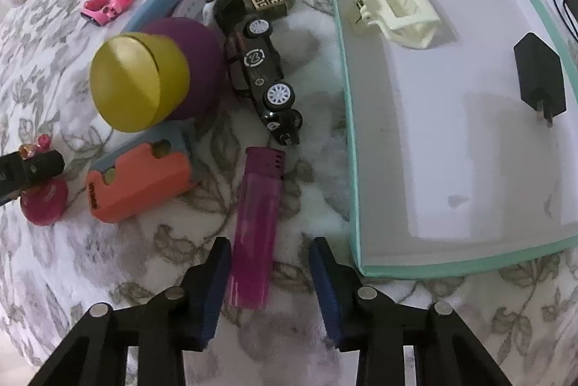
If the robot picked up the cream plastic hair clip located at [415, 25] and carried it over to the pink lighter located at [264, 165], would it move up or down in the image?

down

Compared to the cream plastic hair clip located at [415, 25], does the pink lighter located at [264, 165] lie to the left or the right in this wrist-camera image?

left

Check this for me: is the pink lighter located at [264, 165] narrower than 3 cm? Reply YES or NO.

YES

